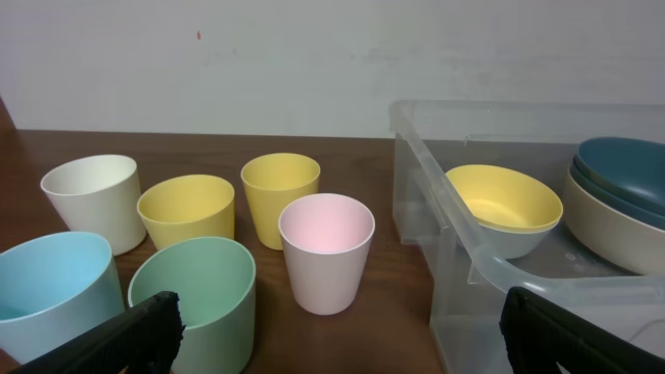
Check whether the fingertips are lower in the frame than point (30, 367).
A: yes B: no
B
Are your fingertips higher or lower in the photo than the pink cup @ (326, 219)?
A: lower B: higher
A
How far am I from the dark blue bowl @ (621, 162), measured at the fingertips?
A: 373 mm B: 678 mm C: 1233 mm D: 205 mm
A
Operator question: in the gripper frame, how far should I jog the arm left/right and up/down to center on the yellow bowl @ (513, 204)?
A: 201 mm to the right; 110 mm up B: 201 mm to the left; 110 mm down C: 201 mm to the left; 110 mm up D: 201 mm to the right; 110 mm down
D
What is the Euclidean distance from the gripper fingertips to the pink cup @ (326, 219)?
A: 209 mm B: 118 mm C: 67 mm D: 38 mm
A
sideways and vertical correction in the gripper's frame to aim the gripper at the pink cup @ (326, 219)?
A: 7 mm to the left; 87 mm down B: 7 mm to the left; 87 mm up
A
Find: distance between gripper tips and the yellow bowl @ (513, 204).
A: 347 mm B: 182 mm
A
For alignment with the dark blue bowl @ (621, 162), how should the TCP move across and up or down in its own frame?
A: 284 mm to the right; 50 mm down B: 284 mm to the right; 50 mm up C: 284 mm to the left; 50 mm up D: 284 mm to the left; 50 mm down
A
